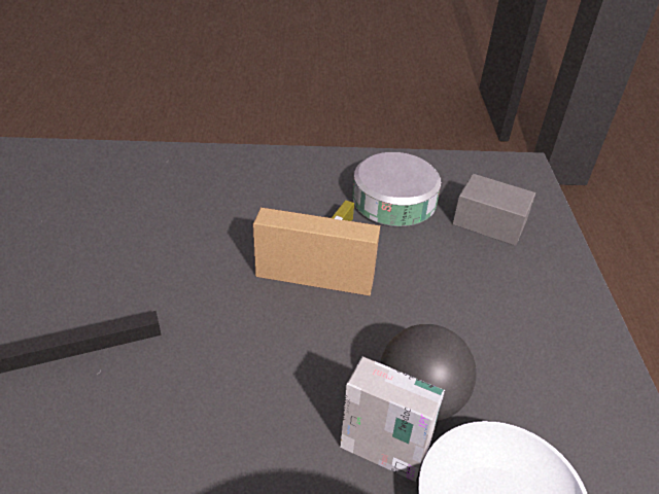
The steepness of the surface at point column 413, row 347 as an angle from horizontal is 25 deg.
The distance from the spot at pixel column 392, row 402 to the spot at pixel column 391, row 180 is 11.0 in.
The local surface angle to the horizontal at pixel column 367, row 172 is 0 deg.
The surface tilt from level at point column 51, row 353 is 89 deg.
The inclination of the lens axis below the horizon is 42 deg.
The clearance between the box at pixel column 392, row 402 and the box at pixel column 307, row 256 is 4.8 in.
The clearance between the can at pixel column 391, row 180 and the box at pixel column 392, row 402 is 8.5 in.
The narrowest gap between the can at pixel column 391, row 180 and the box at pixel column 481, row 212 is 0.8 in.
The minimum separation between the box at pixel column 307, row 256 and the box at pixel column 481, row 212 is 4.4 in.
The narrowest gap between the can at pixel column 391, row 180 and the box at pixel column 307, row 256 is 2.8 in.
